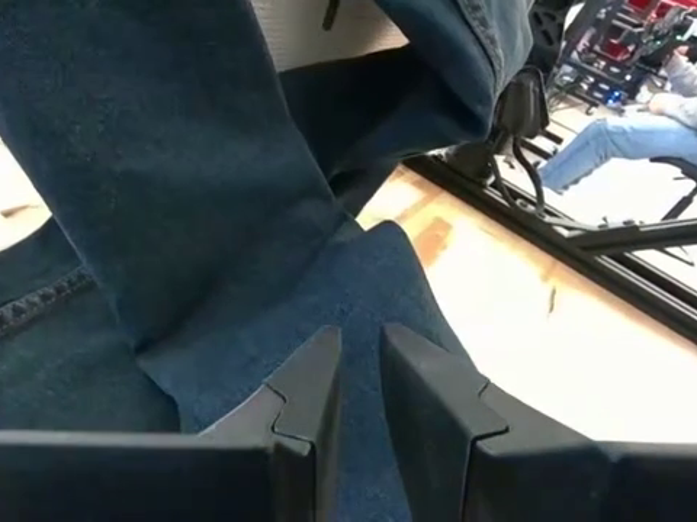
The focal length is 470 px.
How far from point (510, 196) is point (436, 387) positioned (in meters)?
0.486

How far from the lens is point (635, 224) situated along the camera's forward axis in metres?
0.478

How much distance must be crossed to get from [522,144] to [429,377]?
19.26 inches

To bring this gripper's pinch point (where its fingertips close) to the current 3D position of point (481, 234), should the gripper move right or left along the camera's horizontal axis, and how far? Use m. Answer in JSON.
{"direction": "right", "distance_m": 0.130}

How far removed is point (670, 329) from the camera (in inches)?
18.63

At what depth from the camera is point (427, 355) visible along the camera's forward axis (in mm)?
87

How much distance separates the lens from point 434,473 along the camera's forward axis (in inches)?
2.83

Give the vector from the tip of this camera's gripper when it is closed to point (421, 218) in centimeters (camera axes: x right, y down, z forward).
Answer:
(6.8, -6.1, 35.2)

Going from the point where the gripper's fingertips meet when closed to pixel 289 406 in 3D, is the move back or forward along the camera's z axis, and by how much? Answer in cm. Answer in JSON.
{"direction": "back", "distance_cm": 4.4}

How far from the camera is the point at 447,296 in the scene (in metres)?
0.377

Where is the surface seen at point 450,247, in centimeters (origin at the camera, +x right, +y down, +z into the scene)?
(9.2, -1.3, 43.9)

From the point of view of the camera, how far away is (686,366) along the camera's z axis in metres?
0.430

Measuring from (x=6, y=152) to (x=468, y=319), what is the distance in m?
0.354

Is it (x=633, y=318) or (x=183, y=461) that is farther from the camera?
(x=633, y=318)

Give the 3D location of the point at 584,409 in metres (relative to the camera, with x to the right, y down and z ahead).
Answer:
(0.161, 0.102, 0.333)

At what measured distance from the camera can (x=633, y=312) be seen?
474mm

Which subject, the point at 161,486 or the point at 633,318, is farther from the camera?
the point at 633,318

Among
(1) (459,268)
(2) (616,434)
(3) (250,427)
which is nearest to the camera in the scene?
(3) (250,427)

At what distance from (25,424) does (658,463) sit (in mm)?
212

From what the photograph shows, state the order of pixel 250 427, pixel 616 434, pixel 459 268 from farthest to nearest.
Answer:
pixel 459 268 > pixel 616 434 > pixel 250 427

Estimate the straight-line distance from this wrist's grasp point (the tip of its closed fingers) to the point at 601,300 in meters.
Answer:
0.432

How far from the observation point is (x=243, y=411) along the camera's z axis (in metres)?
0.064

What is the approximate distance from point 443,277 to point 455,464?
1.109 feet

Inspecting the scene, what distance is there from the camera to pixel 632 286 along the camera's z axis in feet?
1.582

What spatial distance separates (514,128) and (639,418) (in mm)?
262

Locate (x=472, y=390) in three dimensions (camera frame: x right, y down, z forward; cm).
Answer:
(1.9, 2.0, 7.2)
